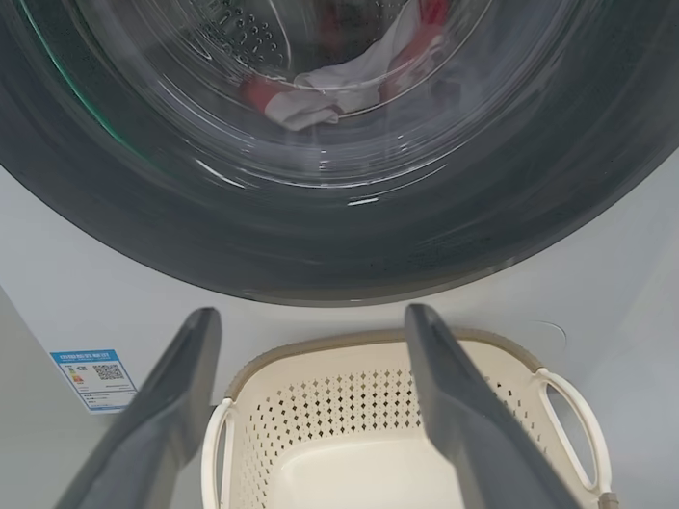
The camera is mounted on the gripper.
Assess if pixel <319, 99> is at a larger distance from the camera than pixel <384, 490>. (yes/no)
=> No
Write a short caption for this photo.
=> A robot gripper reaches toward a cream laundry basket below the round door of a front-loading washing machine.
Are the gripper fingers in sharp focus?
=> No, the gripper fingers look blurry compared with the basket behind them.
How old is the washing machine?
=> I can't tell the washing machine's age from this photo.
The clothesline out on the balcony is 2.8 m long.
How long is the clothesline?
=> The clothesline is 2.8 m long.
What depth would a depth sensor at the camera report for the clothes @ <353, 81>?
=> Around 40.2 cm
